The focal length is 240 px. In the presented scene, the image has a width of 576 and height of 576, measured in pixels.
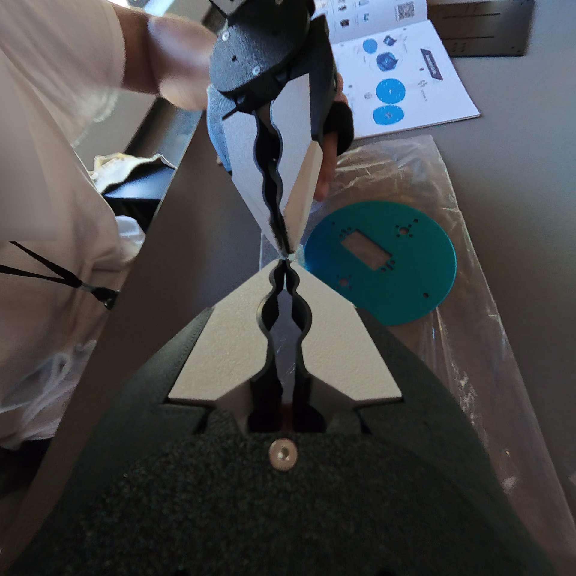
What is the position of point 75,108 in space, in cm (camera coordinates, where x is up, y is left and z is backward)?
(22.8, 27.0, -30.8)

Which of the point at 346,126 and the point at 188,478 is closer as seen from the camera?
the point at 188,478

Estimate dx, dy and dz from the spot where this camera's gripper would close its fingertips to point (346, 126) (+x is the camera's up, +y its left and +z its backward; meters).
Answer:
(0.092, -0.040, -0.008)

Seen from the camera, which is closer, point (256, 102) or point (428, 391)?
point (428, 391)

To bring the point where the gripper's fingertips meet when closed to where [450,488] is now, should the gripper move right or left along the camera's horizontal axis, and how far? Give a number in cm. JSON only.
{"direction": "right", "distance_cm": 3.1}

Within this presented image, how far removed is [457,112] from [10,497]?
2.305ft

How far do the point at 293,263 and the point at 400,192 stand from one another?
0.524 feet

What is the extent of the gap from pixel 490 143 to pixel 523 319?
0.175 meters

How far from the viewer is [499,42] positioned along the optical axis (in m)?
0.288

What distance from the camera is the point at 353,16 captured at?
1.152ft

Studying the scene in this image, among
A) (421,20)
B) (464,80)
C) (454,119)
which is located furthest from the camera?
(421,20)

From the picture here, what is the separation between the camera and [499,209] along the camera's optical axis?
7.89 inches

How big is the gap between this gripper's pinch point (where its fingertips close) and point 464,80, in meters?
0.322

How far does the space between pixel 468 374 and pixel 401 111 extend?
0.279 metres

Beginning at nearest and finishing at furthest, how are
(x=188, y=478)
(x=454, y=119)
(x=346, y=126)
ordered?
(x=188, y=478) < (x=346, y=126) < (x=454, y=119)

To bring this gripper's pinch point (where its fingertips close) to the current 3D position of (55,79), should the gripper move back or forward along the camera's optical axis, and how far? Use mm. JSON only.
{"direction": "forward", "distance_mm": 124}

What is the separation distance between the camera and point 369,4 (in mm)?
350

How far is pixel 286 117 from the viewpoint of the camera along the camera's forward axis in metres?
0.144

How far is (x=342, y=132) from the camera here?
0.535 feet

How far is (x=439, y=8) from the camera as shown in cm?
34.3

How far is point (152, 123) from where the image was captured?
1834 millimetres

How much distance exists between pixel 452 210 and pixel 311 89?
153 mm

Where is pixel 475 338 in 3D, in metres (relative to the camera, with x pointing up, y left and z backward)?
(-0.034, -0.127, -0.164)

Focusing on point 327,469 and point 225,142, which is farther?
point 225,142

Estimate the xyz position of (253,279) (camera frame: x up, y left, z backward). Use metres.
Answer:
(0.004, 0.016, -0.115)

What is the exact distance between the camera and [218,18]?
250.7cm

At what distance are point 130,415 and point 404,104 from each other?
36.7 centimetres
